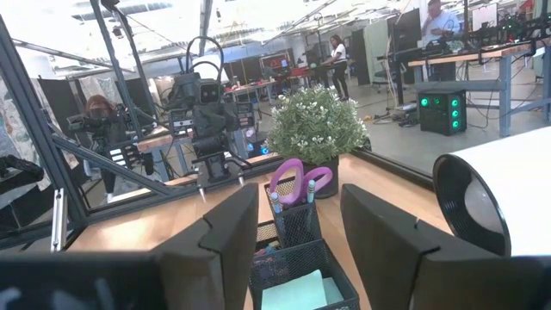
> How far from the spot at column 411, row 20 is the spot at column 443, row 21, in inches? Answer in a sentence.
The distance from the spot at column 443, row 21 to the spot at column 411, row 20 is 15.7 inches.
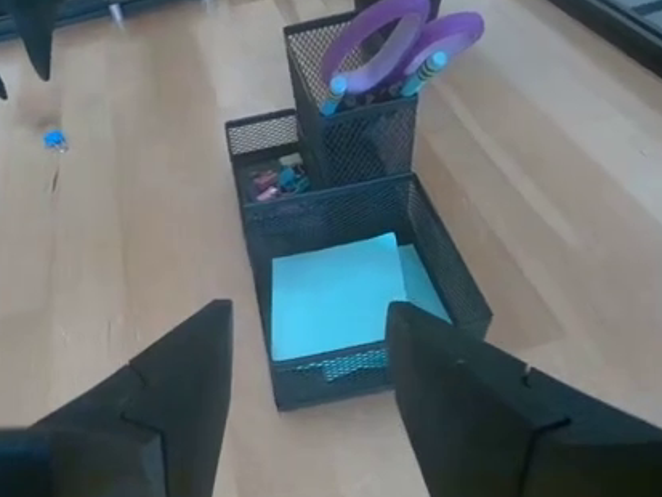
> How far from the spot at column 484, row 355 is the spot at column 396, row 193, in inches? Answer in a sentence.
The distance from the spot at column 396, row 193 to the spot at column 484, row 355 is 9.1 inches.
